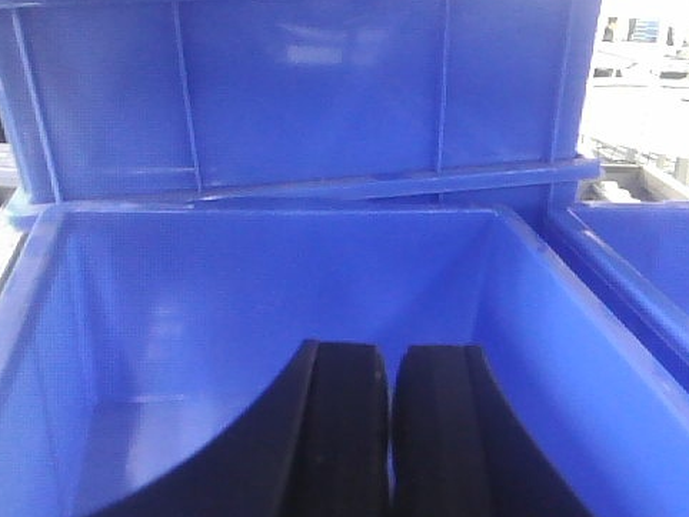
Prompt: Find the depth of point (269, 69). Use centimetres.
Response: 50.1 centimetres.

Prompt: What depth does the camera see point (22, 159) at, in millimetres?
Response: The depth is 506 millimetres.

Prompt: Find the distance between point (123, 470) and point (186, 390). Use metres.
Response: Roughly 0.083 metres in a straight line.

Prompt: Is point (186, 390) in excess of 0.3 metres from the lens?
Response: Yes.

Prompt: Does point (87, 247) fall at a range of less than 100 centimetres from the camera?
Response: Yes.

